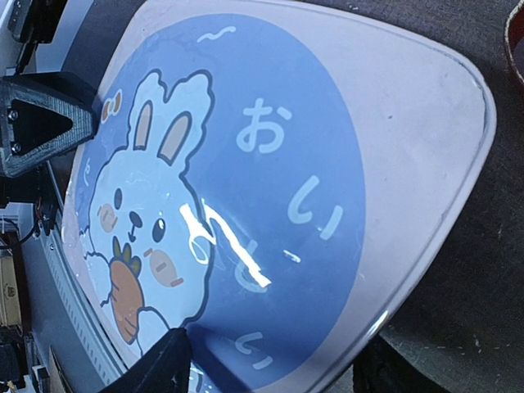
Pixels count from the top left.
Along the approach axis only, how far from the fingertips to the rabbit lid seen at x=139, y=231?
Something like 0.029 m.
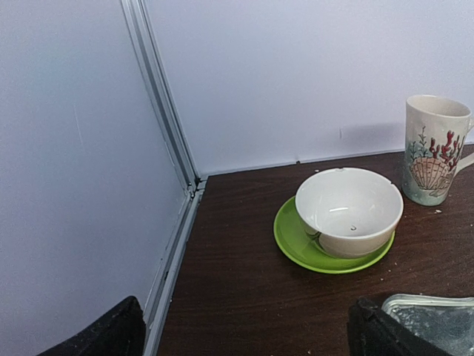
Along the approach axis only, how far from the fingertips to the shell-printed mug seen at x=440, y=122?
Something like 0.170 m.
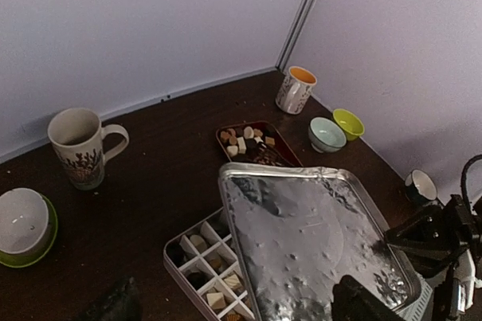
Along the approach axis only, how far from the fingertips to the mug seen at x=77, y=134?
Something like 0.333 m.
